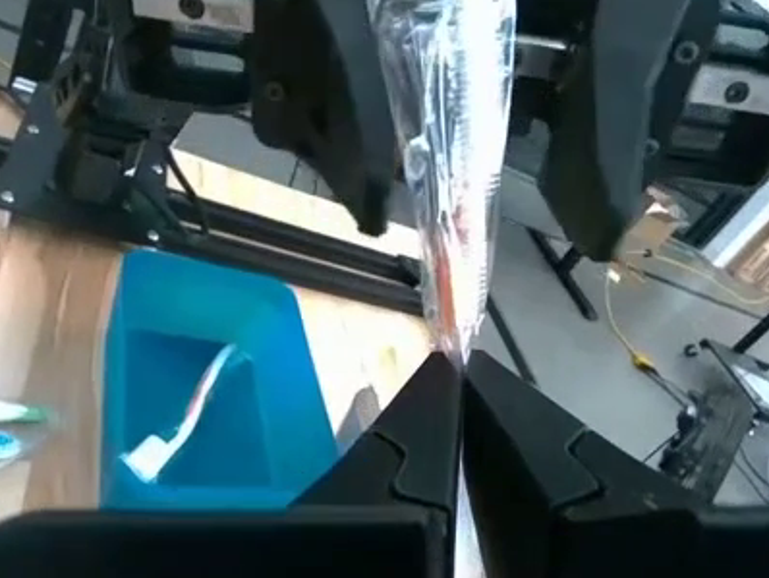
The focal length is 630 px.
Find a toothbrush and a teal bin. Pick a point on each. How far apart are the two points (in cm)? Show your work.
Toothbrush: pixel (147, 459), depth ≈ 32.1 cm
Teal bin: pixel (194, 306), depth ≈ 46.6 cm
Offset in the image plane ≈ 7.4 cm
Depth offset = 46.6 - 32.1 = 14.5 cm
Straight-line distance = √(offset in the image plane² + depth offset²) = √(7.4² + 14.5²) = 16.3 cm
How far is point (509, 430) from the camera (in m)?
0.074
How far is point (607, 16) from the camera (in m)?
0.136
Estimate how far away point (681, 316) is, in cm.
395.3
